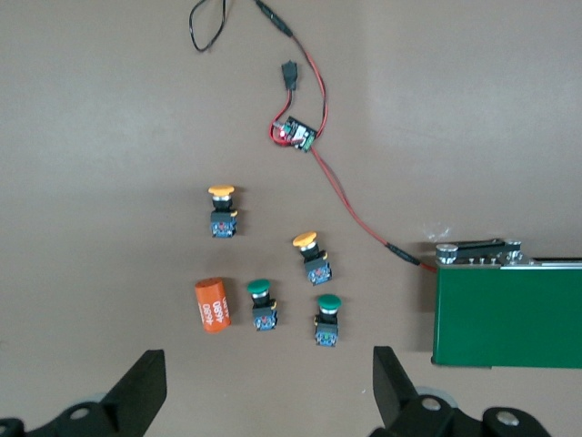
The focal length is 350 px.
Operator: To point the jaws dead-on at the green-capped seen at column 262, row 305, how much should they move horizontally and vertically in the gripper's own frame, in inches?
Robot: 1.6in to the left, then 4.2in down
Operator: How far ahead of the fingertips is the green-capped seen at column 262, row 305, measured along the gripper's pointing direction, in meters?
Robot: approx. 0.399m
